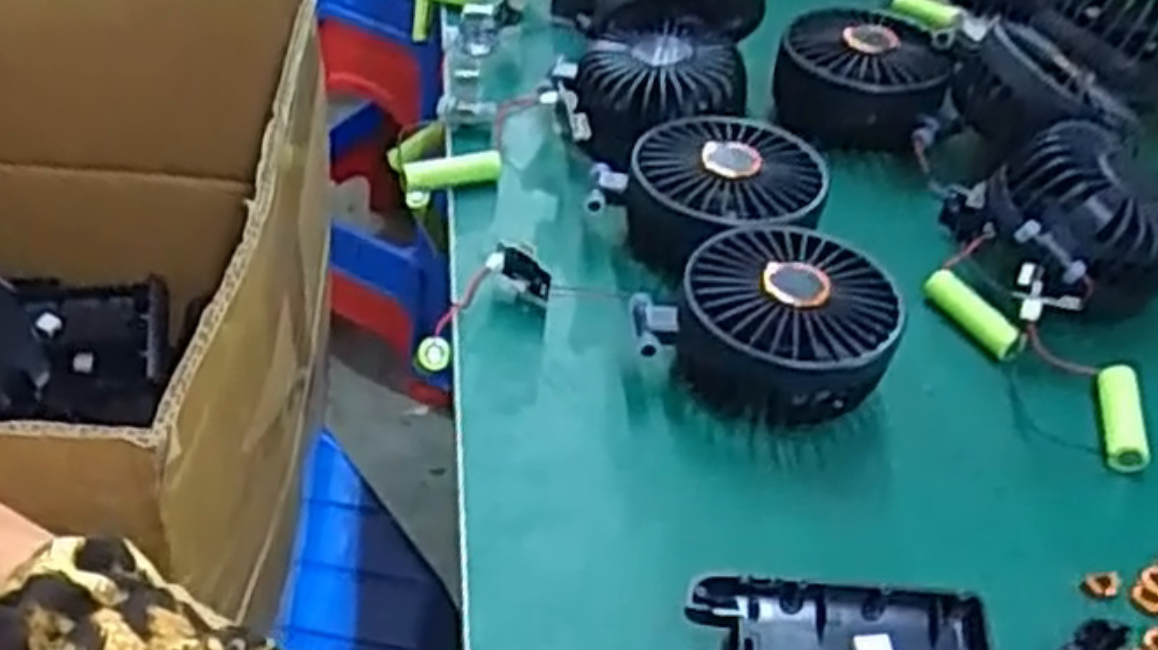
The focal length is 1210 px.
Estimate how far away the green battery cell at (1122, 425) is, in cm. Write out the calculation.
Edges: (1113, 364), (1130, 474)
Actual size ~ 4.5 cm
Size in pixels = sqrt((1130 - 1113)**2 + (474 - 364)**2) = 111 px
Distance from the camera = focal length * actual size / size in pixels = 1210 * 4.5 / 111 = 49.1 cm
